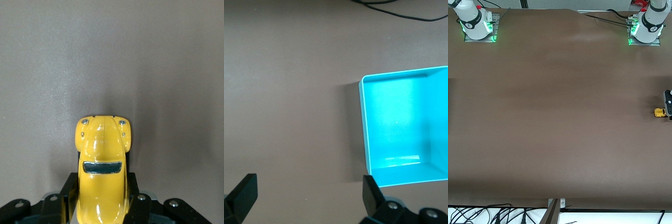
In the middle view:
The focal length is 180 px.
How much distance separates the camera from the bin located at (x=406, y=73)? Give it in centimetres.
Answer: Close to 52 centimetres.
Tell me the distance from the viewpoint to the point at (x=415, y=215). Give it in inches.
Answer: Close to 4 inches.
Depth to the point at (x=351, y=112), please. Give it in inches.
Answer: The camera is 24 inches from the point at (x=351, y=112).
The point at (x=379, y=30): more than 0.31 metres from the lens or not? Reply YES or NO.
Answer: YES
